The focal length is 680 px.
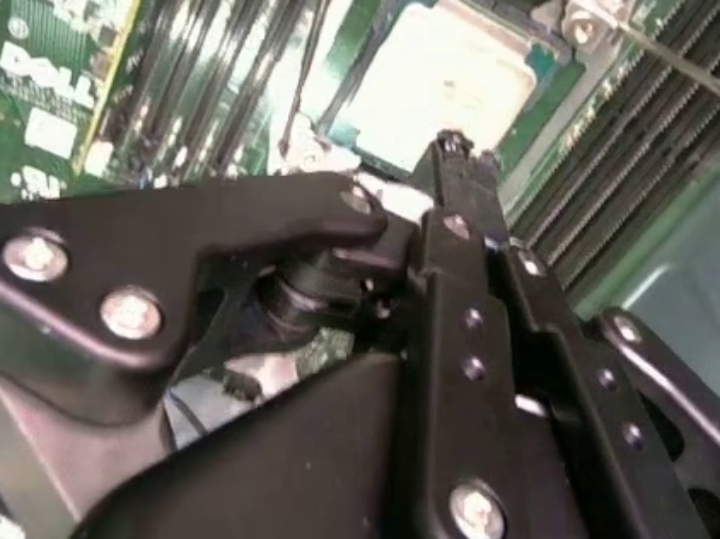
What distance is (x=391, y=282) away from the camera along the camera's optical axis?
11.6cm

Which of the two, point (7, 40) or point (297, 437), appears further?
point (7, 40)

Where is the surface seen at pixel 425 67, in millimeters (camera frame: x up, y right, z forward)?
(54, 18, 177)

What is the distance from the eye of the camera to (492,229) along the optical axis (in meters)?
0.136

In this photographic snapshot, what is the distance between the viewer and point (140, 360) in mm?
70

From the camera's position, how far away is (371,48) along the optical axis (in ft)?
0.583

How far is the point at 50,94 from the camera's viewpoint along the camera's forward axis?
7.73 inches

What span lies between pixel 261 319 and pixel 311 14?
0.326 feet

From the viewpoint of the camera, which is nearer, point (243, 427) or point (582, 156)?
point (243, 427)

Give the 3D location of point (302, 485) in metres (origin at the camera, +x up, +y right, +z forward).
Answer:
(-0.021, -0.006, 0.069)

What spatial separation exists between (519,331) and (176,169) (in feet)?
0.420

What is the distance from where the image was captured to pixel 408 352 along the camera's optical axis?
9.0cm

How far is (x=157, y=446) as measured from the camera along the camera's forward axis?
73 mm

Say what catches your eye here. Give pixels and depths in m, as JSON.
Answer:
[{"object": "thin metal lever rod", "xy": [700, 79], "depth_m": 0.176}, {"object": "flat silver-grey square cpu", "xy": [444, 79], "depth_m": 0.179}]

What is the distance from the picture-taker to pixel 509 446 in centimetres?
7.6

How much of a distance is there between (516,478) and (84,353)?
45 millimetres

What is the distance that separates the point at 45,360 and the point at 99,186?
0.519 feet

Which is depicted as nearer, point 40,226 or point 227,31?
point 40,226
